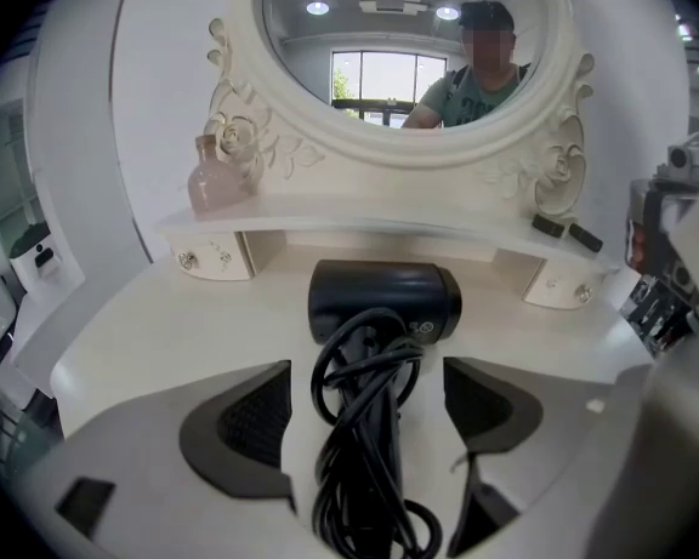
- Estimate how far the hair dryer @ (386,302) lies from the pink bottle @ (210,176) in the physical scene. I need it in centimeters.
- 29 centimeters.
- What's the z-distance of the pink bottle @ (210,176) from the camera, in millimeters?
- 206 millimeters.
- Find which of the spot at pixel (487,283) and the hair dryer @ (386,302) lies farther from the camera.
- The spot at pixel (487,283).
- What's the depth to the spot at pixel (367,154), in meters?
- 0.22 meters.
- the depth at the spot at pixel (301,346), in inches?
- 7 inches.
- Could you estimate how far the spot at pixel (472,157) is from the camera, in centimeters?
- 19 centimeters.
